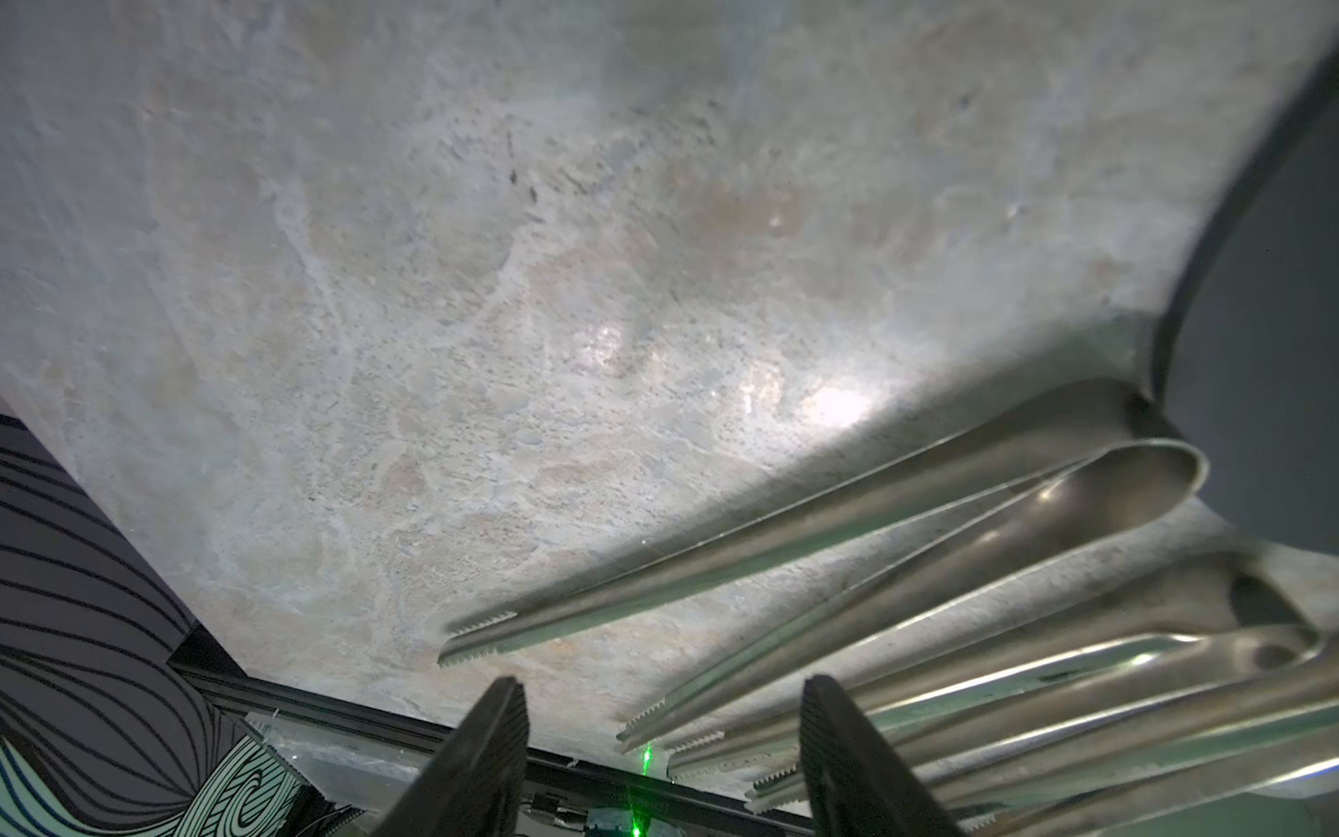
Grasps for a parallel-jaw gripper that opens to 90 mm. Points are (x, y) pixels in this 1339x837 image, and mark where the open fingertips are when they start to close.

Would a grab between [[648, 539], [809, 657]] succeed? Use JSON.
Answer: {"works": true}

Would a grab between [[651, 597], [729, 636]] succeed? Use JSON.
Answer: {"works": false, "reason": "too_narrow"}

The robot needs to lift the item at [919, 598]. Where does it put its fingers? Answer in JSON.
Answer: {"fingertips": [[630, 538], [794, 672]]}

